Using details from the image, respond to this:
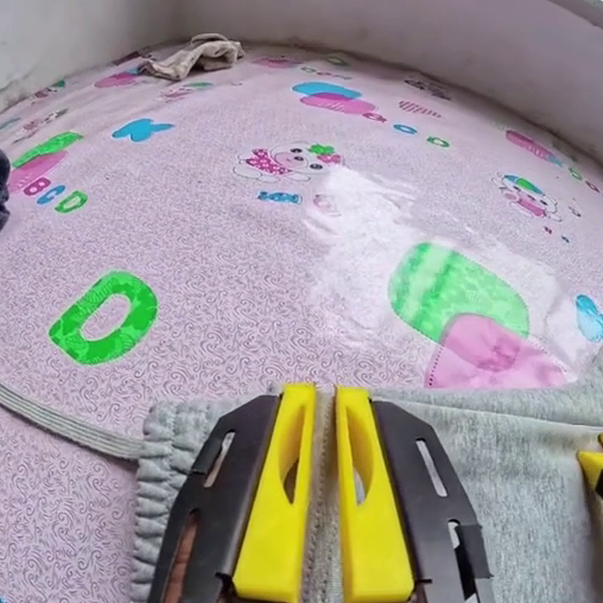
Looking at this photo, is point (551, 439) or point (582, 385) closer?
point (551, 439)

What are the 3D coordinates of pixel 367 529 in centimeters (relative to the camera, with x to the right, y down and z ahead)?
(1.5, 4.9, 6.1)

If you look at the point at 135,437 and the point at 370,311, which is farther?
the point at 370,311

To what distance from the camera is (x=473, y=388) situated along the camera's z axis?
0.182 metres

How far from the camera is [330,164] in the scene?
14.78 inches

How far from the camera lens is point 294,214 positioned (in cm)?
30.2

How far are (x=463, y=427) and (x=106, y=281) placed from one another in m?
0.269

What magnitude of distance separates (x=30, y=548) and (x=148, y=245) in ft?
0.774

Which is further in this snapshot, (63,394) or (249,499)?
(63,394)

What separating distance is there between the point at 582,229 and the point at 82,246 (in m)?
0.607

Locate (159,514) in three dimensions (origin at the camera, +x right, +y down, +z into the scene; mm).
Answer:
(-64, 89, 117)

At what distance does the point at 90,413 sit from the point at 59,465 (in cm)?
3.6

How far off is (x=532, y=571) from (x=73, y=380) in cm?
29.0

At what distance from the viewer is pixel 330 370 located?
0.197 m

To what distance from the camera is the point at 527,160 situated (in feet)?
1.698

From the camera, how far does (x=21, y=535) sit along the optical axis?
0.369ft

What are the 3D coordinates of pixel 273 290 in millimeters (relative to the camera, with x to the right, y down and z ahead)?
(-20, -8, 238)

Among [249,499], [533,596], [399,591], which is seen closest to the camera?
[399,591]

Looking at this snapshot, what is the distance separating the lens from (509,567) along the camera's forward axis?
4.14 inches

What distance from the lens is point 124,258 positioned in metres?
0.258

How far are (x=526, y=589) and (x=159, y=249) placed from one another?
1.097 ft

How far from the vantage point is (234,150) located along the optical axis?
0.390 m

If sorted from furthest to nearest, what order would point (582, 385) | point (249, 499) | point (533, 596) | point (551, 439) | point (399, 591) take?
point (582, 385), point (551, 439), point (533, 596), point (249, 499), point (399, 591)
